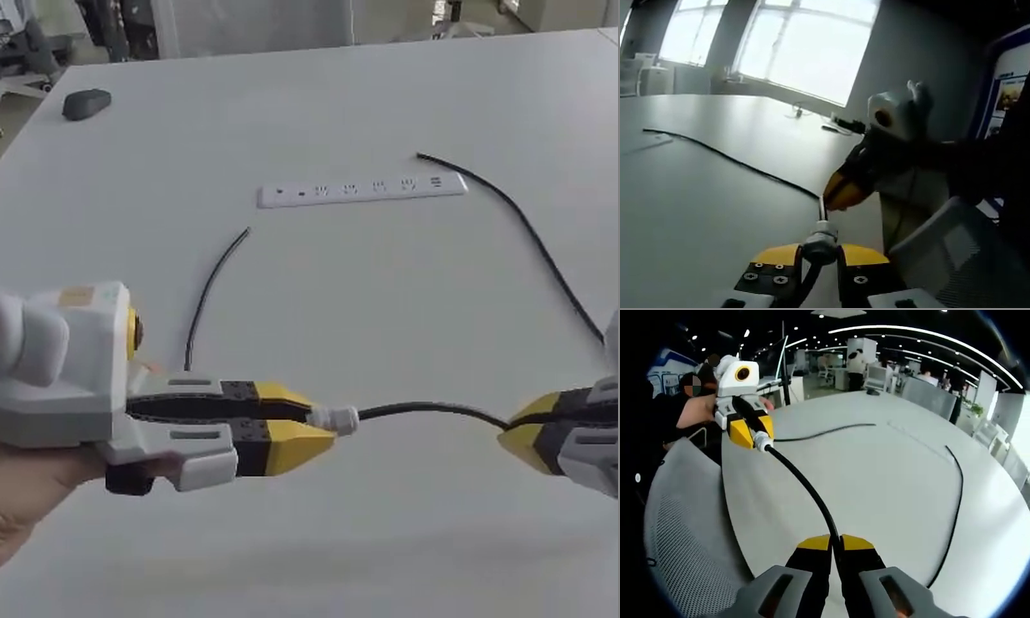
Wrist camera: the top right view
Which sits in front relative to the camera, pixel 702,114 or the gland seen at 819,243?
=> The gland seen at 819,243
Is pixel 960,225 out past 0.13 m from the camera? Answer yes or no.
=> Yes
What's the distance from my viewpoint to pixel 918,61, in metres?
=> 1.989 m
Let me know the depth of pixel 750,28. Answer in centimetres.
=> 244.9 cm
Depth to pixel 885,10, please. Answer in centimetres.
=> 194.2 cm
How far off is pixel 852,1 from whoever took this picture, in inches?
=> 80.7 in
